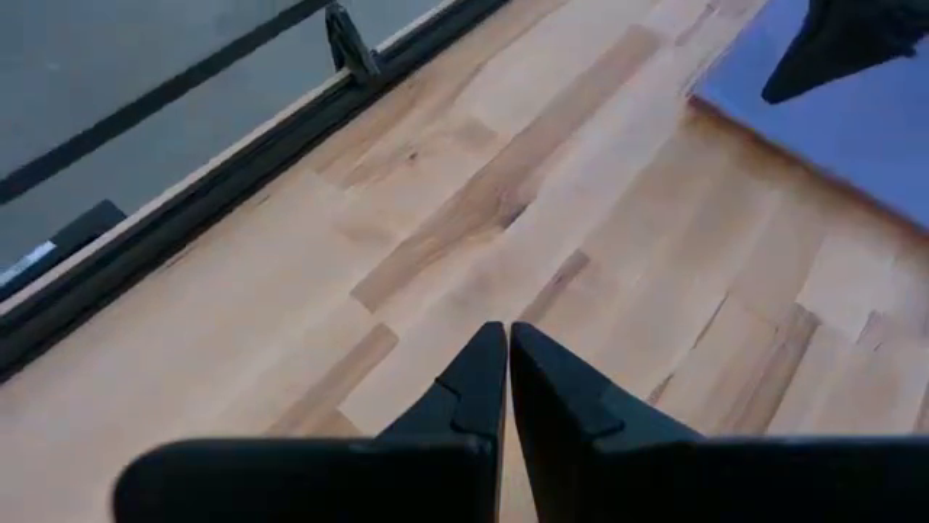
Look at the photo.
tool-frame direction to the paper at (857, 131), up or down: Up.
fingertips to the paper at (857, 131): 17.2 inches.
